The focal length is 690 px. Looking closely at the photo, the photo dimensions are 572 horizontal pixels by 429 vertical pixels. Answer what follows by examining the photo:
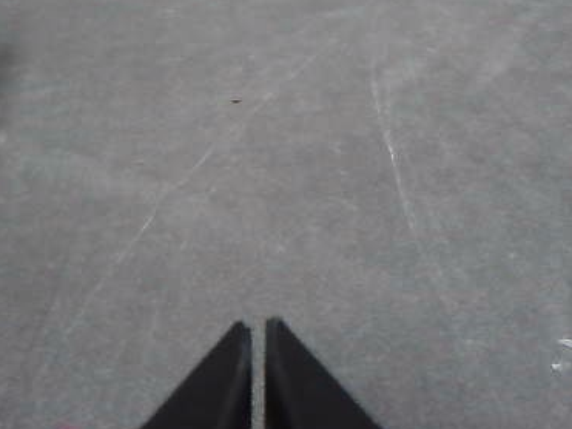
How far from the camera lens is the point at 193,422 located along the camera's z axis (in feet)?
0.286

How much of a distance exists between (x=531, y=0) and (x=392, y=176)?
0.292 metres

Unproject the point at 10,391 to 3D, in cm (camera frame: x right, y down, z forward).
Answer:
(-10.5, 6.7, 26.4)

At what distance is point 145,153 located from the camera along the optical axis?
400mm

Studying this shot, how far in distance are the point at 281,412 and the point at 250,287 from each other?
0.688 feet

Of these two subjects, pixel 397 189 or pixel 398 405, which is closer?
pixel 398 405

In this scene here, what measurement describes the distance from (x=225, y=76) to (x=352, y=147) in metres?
0.128

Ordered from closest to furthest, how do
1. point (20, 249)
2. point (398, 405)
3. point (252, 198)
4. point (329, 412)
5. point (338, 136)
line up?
point (329, 412), point (398, 405), point (20, 249), point (252, 198), point (338, 136)

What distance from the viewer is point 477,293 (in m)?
0.301

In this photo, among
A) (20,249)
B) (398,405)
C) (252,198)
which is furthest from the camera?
(252,198)

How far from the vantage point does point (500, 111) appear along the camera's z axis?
426 millimetres

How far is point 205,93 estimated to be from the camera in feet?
1.504

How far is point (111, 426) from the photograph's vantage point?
0.251m

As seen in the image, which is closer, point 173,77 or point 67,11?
point 173,77

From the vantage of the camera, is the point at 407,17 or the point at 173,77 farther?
the point at 407,17

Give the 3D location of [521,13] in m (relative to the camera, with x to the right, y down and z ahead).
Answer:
(0.186, -0.159, 0.552)

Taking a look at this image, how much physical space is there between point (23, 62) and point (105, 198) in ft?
0.673

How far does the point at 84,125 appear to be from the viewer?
428mm

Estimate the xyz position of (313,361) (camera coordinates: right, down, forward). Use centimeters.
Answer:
(0.4, 2.2, 10.5)

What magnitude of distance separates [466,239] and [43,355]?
193mm

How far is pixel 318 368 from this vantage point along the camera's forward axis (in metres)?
0.103

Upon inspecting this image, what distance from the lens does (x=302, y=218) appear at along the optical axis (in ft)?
1.136

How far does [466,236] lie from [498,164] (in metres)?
0.069
